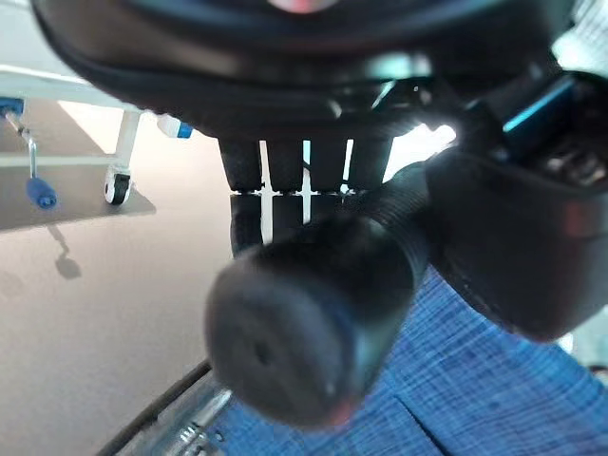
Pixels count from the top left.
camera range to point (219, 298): 48 mm
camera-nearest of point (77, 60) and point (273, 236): point (77, 60)
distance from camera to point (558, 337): 62 mm
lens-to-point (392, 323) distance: 52 mm
